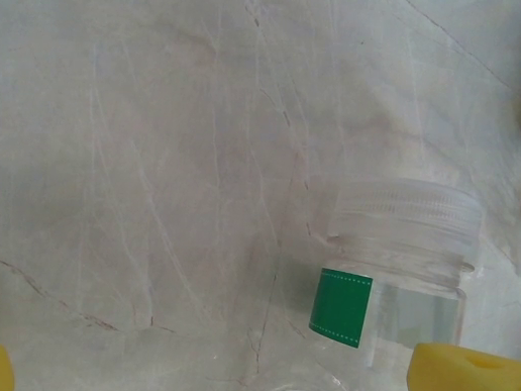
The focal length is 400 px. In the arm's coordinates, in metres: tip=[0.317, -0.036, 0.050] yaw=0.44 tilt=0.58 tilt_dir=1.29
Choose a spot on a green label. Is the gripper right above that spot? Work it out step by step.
Green label: pixel (338, 312)
Going straight down, the gripper lands at: (167, 327)
Error right in the picture: about 0.039 m
Error up in the picture: about 0.008 m
Picture right, in the arm's axes = (cos(yaw), sin(yaw)) = (cos(0.44), sin(0.44)) = (0.905, 0.426)
Picture up, in the arm's axes = (-sin(yaw), cos(yaw)) = (-0.426, 0.905)
Move = error right * picture right + error up * picture up = 0.039 * (0.905, 0.426) + 0.008 * (-0.426, 0.905) = (0.032, 0.024) m
Goal = tip + move = (0.317, -0.036) + (0.032, 0.024) = (0.349, -0.012) m
Length of the move = sqrt(0.032^2 + 0.024^2) = 0.040 m
Lined up (within 0.02 m)? 0.040 >= 0.02, so no
